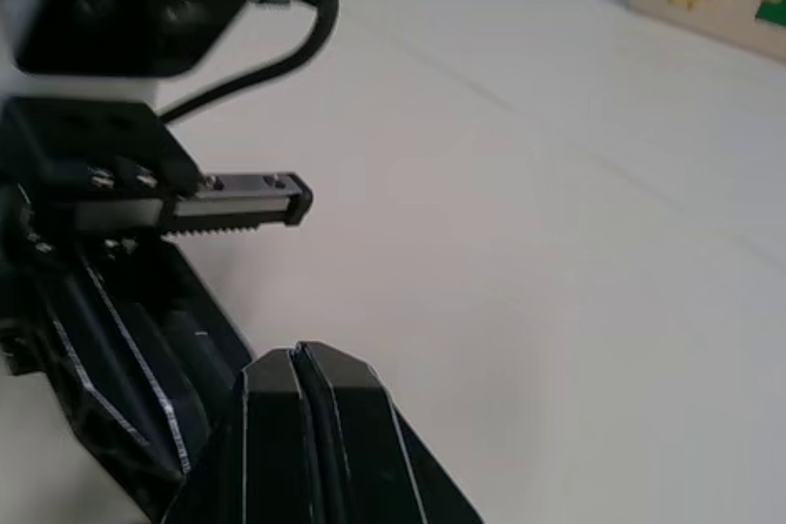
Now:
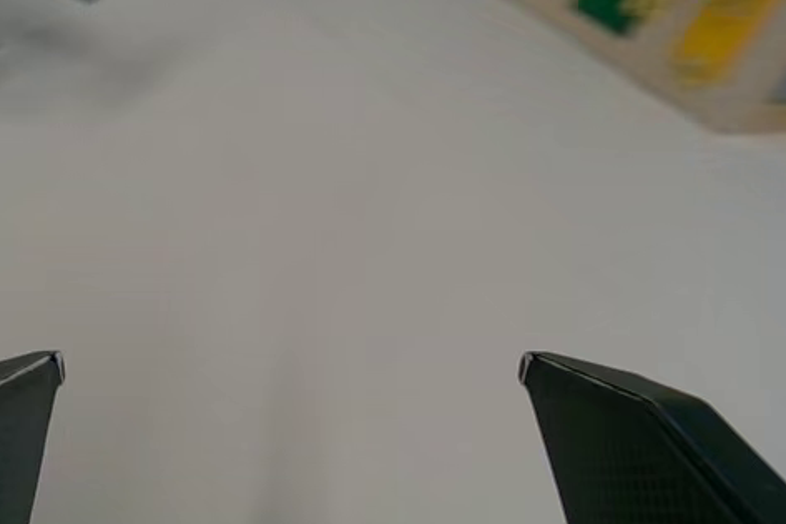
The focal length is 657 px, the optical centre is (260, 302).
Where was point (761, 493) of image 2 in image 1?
on the gripper
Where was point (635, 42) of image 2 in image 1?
out of view
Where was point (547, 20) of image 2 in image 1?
[715, 42]
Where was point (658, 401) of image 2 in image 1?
on the gripper
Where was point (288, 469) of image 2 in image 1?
out of view
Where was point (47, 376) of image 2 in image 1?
on the gripper
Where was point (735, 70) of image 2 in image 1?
out of view
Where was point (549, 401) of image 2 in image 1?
on the gripper
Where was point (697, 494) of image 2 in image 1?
on the gripper
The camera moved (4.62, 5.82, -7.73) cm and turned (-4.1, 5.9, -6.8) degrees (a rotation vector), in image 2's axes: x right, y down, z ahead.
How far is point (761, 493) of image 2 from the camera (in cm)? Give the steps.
Match in image 1: it moves with the camera, so can't triangulate
Depth: about 6.0 cm
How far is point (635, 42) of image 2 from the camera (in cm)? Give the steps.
Match in image 1: out of view, so can't triangulate
Depth: about 52.6 cm
